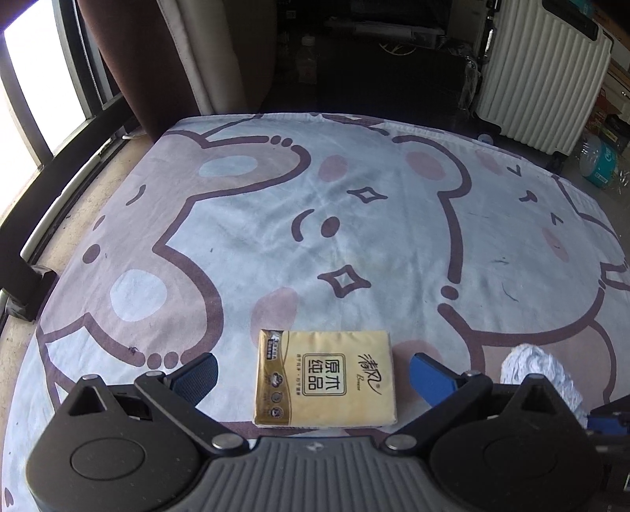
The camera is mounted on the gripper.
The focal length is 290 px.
[INFO] estimated depth of the point at column 472, row 177 (mm): 288
[INFO] the point at column 269, row 320 depth (mm): 195
[INFO] line length the point at column 186, row 373 to the point at column 277, row 45 (mm): 843
[INFO] camera-nearest of the point at column 527, row 350 and the point at column 141, row 358: point at column 527, row 350
[INFO] depth at the point at column 186, row 373 (mm): 106
[INFO] estimated depth of the point at column 277, row 45 (mm): 590
[INFO] 3D distance between the point at column 472, row 177 and the point at column 375, row 360 (mm): 262
[INFO] sensor-to-point at column 375, row 360 distance (mm): 154
